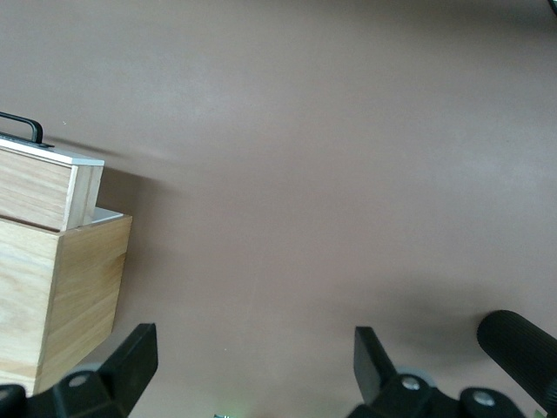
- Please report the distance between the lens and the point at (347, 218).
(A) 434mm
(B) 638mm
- B
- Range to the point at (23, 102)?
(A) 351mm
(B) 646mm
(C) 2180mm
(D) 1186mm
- B
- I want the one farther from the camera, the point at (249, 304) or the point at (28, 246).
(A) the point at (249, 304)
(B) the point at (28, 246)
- A
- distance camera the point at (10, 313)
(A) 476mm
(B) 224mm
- A
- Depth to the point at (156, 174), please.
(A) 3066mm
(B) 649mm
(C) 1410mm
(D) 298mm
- B
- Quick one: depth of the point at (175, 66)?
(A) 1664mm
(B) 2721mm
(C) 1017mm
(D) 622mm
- D
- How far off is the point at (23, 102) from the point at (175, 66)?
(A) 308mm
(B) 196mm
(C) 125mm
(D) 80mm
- A
